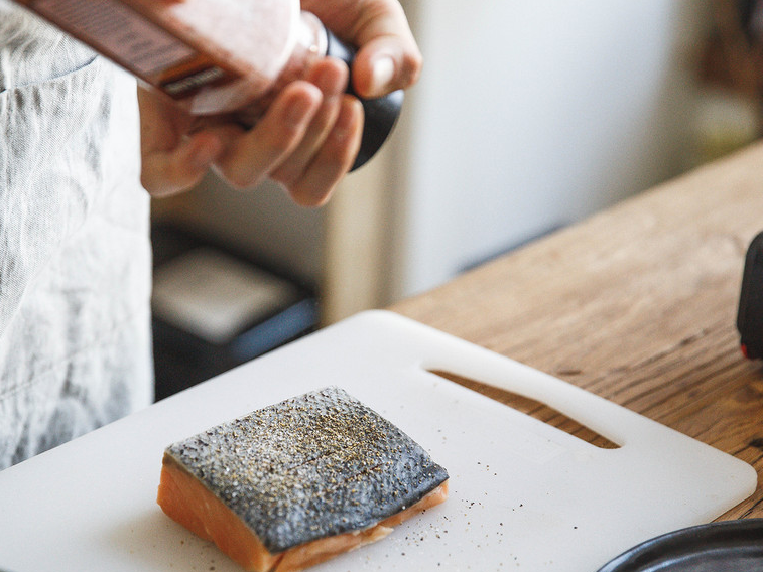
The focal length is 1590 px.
the cutting board handle hole at (529,408) len = 104 millimeters.
depth to the cutting board handle hole at (529,408) = 802 millimeters.
